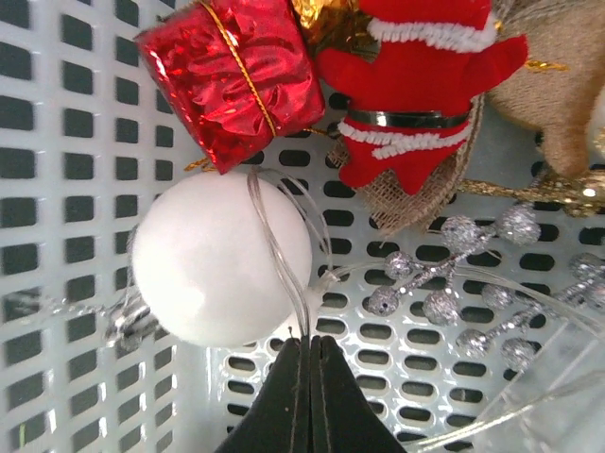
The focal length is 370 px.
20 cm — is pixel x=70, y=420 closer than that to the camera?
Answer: yep
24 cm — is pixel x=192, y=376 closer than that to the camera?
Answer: yep
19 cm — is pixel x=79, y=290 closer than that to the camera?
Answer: yep
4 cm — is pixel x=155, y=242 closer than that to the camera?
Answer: nope
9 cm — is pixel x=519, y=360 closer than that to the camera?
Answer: nope
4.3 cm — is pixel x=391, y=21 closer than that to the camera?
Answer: nope
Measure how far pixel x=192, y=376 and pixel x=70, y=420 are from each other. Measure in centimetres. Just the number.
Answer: 4.7
